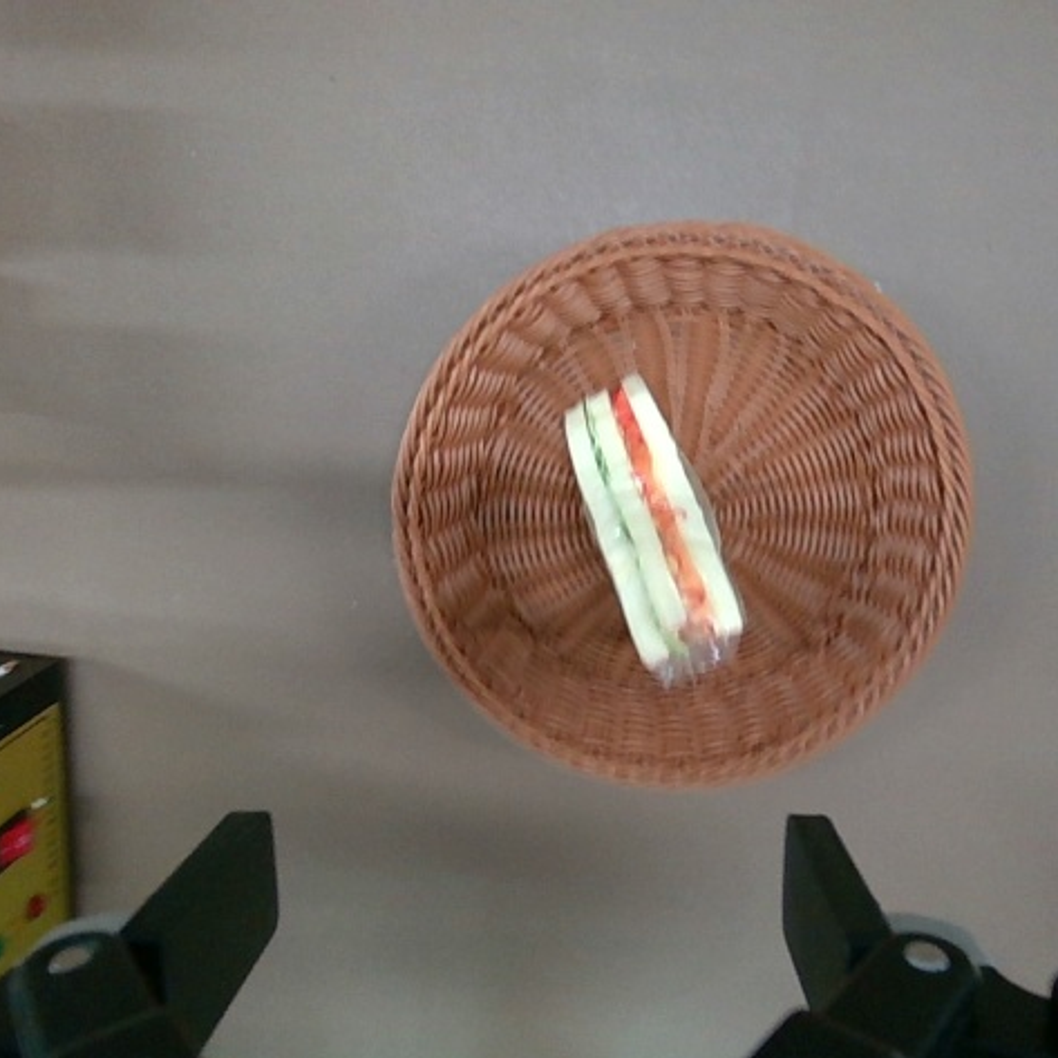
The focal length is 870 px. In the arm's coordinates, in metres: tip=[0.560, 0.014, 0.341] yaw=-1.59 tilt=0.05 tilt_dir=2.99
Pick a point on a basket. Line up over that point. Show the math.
Basket: pixel (806, 401)
Going straight down, the gripper lands at: (579, 519)
Error right in the image ≈ 0.122 m
Error up in the image ≈ 0.063 m
Image right, in the arm's axes = (cos(yaw), sin(yaw)) = (cos(-1.59), sin(-1.59)) = (-0.019, -1.000)
Image up, in the arm's axes = (-sin(yaw), cos(yaw)) = (1.000, -0.019)
Move = error right × image right + error up × image up = 0.122 × (-0.019, -1.000) + 0.063 × (1.000, -0.019) = (0.061, -0.123) m
Target = tip + move = (0.560, 0.014) + (0.061, -0.123) = (0.621, -0.109) m
Distance to move = √(0.061² + (-0.123)²) = 0.137 m
Lined up to begin with (within 0.02 m)? 0.137 ≥ 0.02, so no
